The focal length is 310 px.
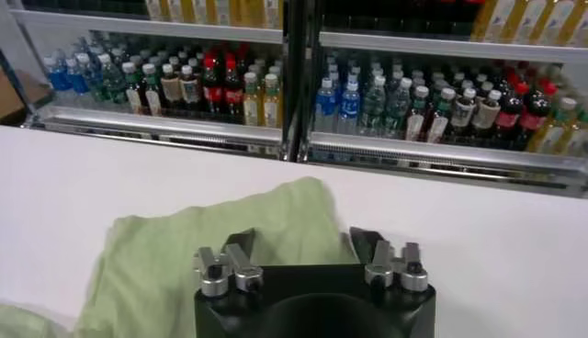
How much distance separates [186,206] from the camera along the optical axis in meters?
0.253

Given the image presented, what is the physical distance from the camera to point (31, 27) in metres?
1.043

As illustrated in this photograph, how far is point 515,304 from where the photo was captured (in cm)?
19.7

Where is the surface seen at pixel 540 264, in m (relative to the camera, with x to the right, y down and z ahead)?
(0.176, 0.067, 0.219)

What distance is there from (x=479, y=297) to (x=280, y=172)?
18.3 cm

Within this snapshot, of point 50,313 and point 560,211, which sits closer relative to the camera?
point 50,313

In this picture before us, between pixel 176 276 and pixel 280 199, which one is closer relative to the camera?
pixel 176 276

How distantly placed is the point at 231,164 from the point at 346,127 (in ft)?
2.559

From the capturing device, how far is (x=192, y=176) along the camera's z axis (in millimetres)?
282

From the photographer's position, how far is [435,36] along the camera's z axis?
841 mm

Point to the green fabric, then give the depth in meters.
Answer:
(184, 262), 0.212 meters

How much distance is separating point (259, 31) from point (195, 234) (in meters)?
0.798

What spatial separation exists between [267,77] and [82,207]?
81.0 cm

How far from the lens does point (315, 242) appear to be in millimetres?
227

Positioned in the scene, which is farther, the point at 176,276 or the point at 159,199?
the point at 159,199

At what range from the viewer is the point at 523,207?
26.1cm

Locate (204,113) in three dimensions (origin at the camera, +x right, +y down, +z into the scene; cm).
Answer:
(-32.8, -20.9, 107.4)

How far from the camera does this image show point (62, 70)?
107.3 centimetres
